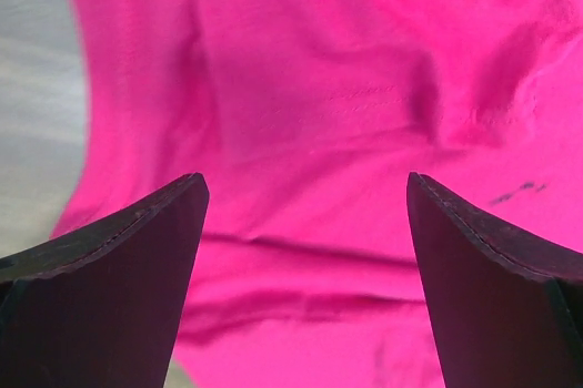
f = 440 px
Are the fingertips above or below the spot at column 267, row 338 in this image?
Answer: above
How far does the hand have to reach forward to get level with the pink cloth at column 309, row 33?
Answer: 7.3 centimetres
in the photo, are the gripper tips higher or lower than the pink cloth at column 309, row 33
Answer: lower
